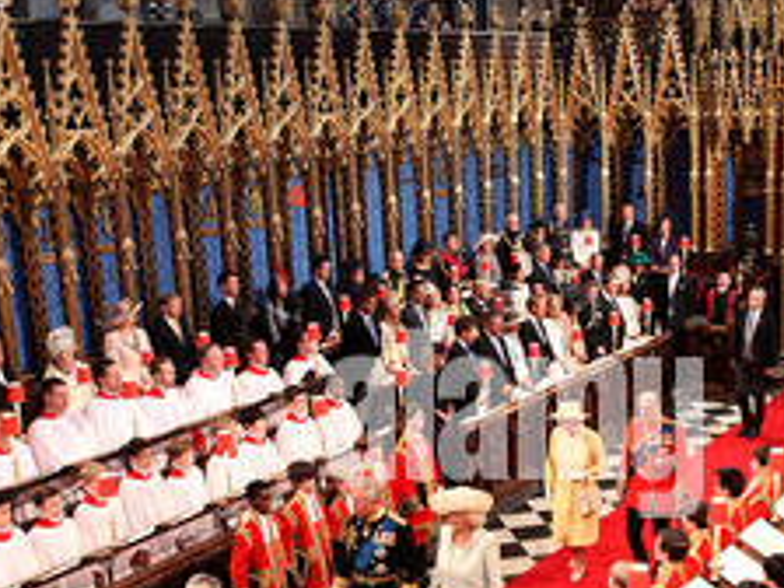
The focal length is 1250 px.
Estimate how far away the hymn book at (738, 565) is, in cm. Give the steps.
Edges: (722, 550), (762, 579)
Real span ~ 31.6 cm
Span in the image = sqrt((762 - 722)**2 + (579 - 550)**2) = 49 px
Depth = focal length * real span / span in the image = 1250 * 31.6 / 49 = 806.1 cm
